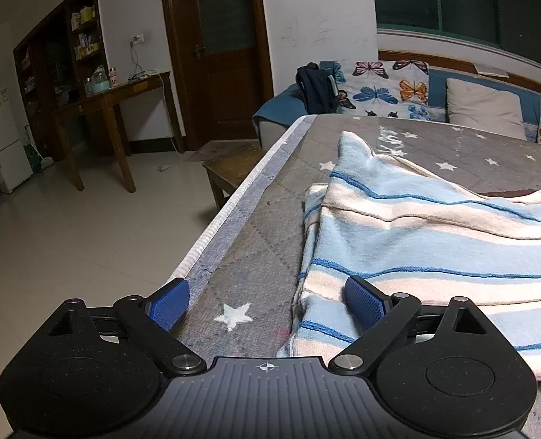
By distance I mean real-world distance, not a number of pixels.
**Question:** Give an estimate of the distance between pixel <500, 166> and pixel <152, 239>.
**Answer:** 1466 millimeters

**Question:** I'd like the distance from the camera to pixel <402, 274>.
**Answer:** 162 millimeters

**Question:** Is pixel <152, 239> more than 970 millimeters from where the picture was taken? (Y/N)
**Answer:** Y

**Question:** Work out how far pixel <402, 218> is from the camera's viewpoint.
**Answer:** 189 millimeters

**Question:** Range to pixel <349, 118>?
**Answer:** 487 millimeters

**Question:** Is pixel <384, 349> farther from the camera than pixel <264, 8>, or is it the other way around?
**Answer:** pixel <264, 8>

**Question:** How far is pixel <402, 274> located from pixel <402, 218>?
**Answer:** 47 millimeters

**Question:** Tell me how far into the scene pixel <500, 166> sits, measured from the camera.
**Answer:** 286 millimeters

